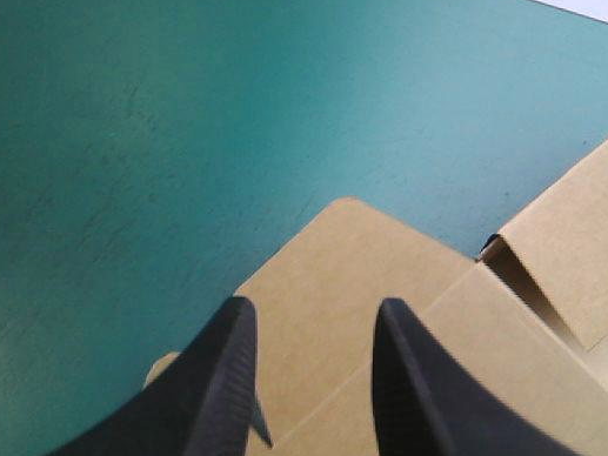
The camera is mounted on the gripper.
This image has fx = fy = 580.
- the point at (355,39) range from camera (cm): 55.0
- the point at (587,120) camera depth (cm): 51.0
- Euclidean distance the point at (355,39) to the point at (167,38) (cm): 18.3
